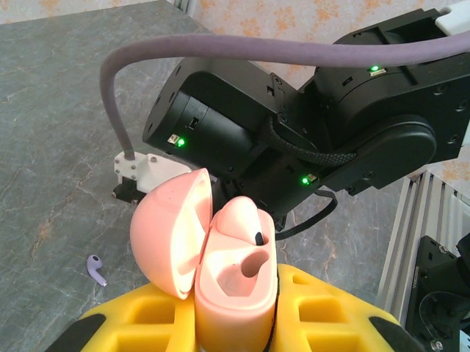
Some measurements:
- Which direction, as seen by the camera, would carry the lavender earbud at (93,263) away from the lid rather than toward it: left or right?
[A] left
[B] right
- A
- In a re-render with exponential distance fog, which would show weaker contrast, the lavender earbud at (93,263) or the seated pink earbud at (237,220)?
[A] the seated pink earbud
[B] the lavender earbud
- B
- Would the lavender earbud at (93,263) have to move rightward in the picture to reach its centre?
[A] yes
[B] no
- A
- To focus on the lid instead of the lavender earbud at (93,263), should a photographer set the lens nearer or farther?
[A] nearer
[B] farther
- A
